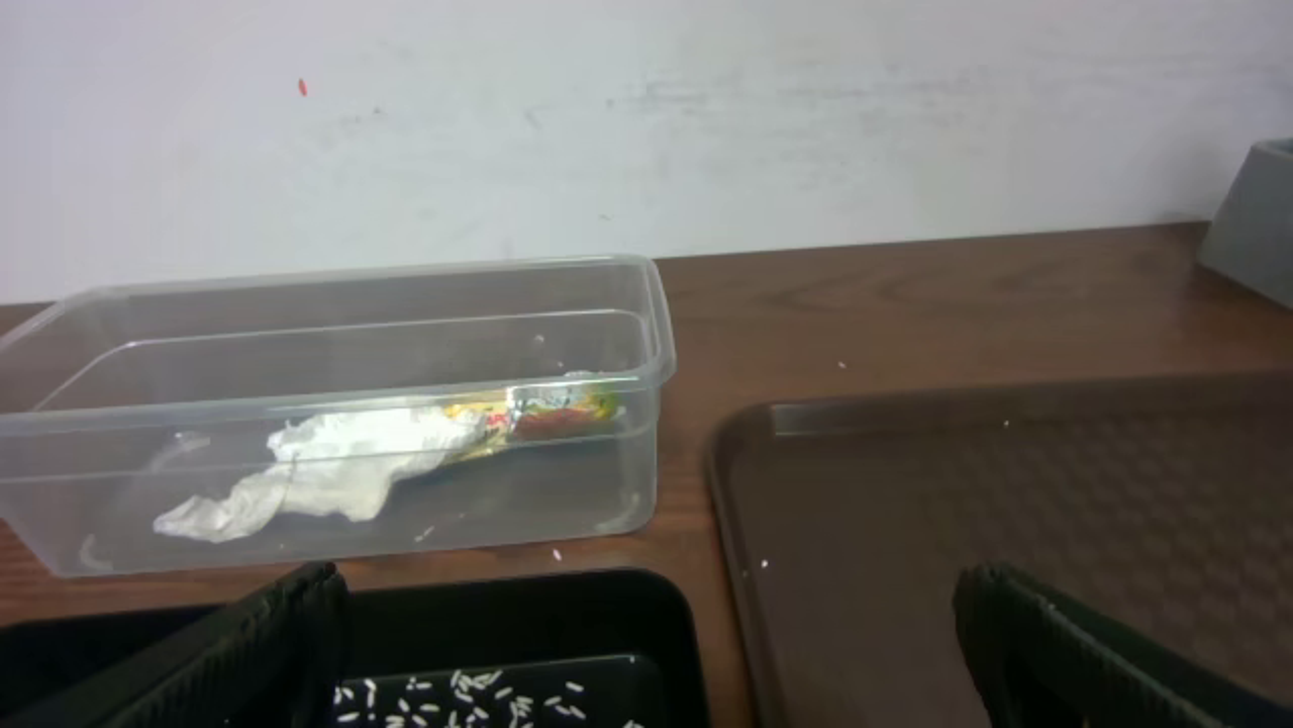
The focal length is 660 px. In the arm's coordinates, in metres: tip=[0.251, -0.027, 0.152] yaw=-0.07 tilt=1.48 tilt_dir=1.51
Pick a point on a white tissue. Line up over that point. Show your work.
White tissue: at (326, 482)
Going straight down, the gripper lands: below the picture
Gap right in the picture ≈ -0.143 m
Gap up in the picture ≈ 0.150 m
Picture right, in the arm's axes = (cos(yaw), sin(yaw)) = (cos(-0.07), sin(-0.07)) = (0.998, -0.070)
Picture up, in the arm's axes = (-sin(yaw), cos(yaw)) = (0.070, 0.998)
Move = gap right × picture right + gap up × picture up = -0.143 × (0.998, -0.070) + 0.150 × (0.070, 0.998) = (-0.132, 0.160) m
New position = tip + move = (0.251, -0.027) + (-0.132, 0.160) = (0.119, 0.133) m
Length of the move = √((-0.132)² + 0.160²) = 0.207 m
Lined up to begin with (within 0.02 m)? 0.207 ≥ 0.02, so no
